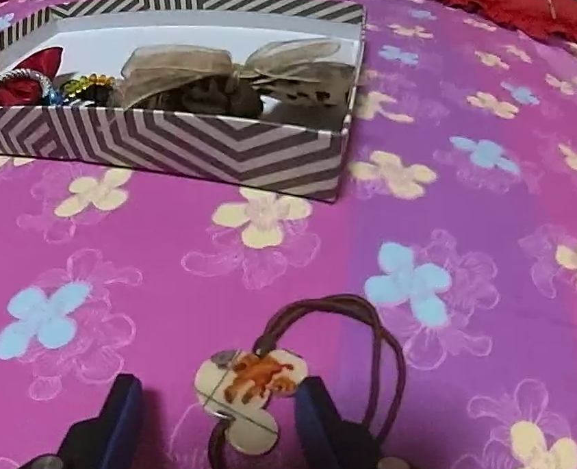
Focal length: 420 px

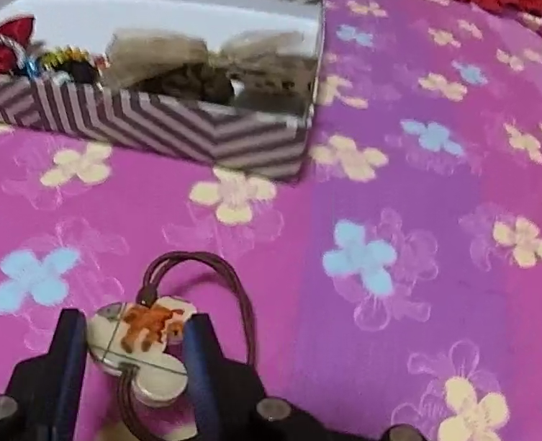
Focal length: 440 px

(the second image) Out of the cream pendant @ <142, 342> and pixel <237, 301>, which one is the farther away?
I think pixel <237, 301>.
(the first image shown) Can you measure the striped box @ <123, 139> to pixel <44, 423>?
About 132 mm.
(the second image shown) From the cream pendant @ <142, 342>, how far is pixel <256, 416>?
About 55 mm.
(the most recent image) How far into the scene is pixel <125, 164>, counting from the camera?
Pixel <125, 164> sits about 219 mm away.
